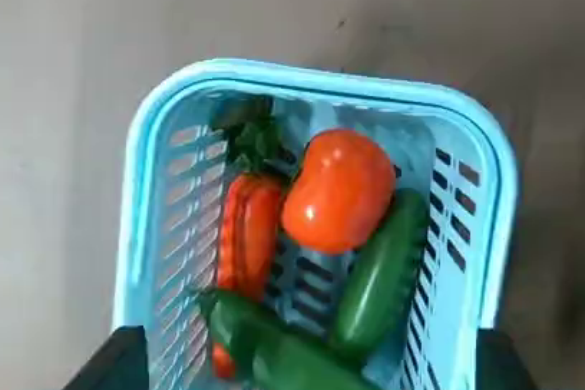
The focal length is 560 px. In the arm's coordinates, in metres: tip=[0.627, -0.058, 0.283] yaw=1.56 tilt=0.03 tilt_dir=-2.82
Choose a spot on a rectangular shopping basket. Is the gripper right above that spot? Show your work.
Rectangular shopping basket: pixel (314, 79)
Spot straight below the gripper: (336, 194)
Offset right in the picture ≈ -0.008 m
Offset up in the picture ≈ 0.072 m
Picture right, in the arm's axes = (cos(yaw), sin(yaw)) = (cos(1.56), sin(1.56)) = (0.011, 1.000)
Picture up, in the arm's axes = (-sin(yaw), cos(yaw)) = (-1.000, 0.011)
Move = offset right × picture right + offset up × picture up = -0.008 × (0.011, 1.000) + 0.072 × (-1.000, 0.011) = (-0.072, -0.007) m
Target = tip + move = (0.627, -0.058) + (-0.072, -0.007) = (0.555, -0.065) m
Distance to move = √((-0.072)² + (-0.007)²) = 0.072 m
Lined up (within 0.02 m)? 0.072 ≥ 0.02, so no
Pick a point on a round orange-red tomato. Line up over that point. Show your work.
Round orange-red tomato: pixel (337, 192)
Spot straight below the gripper: (336, 194)
Offset right in the picture ≈ 0.001 m
Offset up in the picture ≈ 0.001 m
Picture right, in the arm's axes = (cos(yaw), sin(yaw)) = (cos(1.56), sin(1.56)) = (0.011, 1.000)
Picture up, in the arm's axes = (-sin(yaw), cos(yaw)) = (-1.000, 0.011)
Move = offset right × picture right + offset up × picture up = 0.001 × (0.011, 1.000) + 0.001 × (-1.000, 0.011) = (-0.001, 0.001) m
Target = tip + move = (0.627, -0.058) + (-0.001, 0.001) = (0.626, -0.057) m
Distance to move = √((-0.001)² + 0.001²) = 0.001 m
Already lined up (within 0.02 m)? 0.001 < 0.02, so yes
